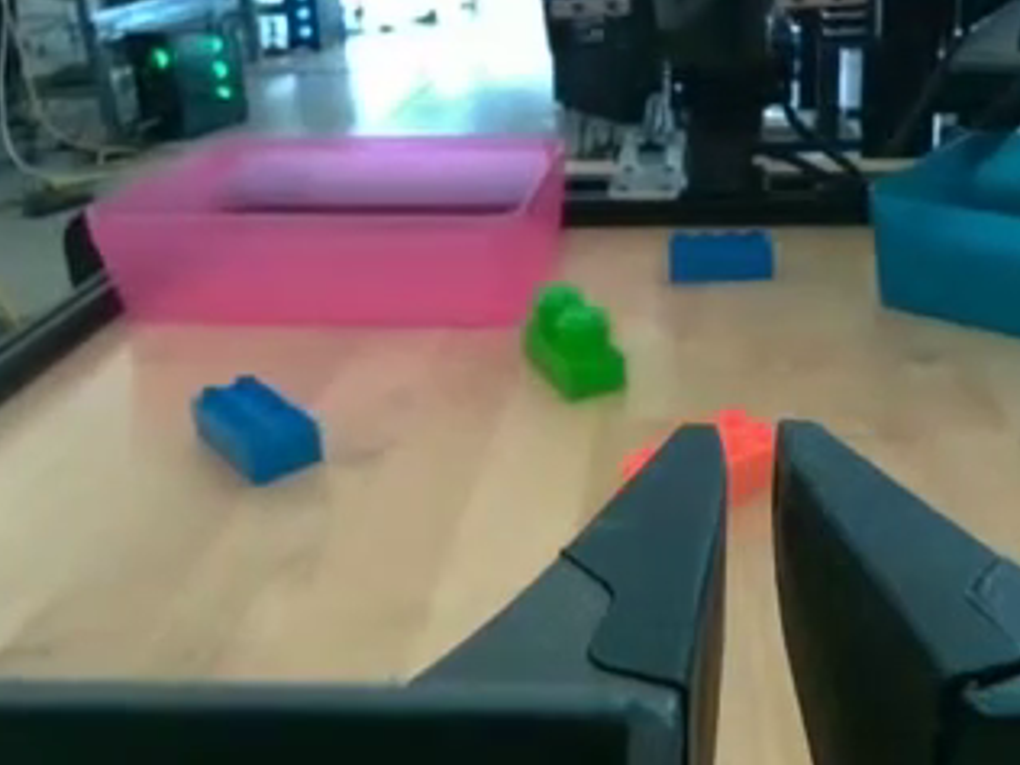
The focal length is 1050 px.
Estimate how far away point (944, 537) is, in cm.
7.8
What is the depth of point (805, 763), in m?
0.29
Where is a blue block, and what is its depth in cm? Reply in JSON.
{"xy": [259, 427], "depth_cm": 44.7}
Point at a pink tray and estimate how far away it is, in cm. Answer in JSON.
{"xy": [288, 230], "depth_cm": 57.2}
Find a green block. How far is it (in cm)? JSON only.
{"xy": [566, 340], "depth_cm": 50.3}
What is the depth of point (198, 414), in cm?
46.9
